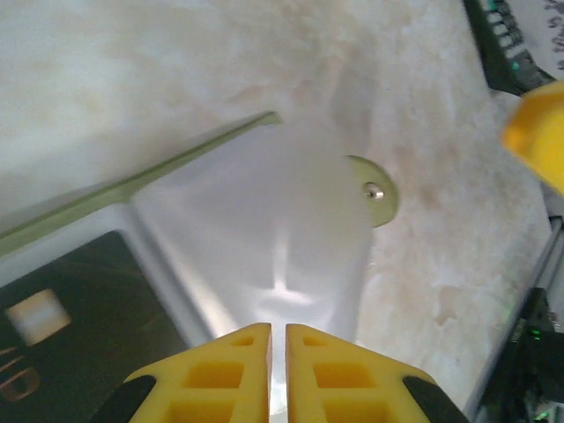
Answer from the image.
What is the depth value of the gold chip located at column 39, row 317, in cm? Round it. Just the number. 9
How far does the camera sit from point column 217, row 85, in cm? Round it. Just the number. 14
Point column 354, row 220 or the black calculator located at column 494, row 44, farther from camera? black calculator located at column 494, row 44
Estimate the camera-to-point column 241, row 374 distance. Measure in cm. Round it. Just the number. 7
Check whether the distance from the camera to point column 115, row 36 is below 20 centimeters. Yes
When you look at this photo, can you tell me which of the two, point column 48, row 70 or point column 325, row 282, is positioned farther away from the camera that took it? point column 325, row 282
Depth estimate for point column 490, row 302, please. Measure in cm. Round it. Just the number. 31
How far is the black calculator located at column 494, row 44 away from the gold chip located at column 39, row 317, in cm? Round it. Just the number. 45
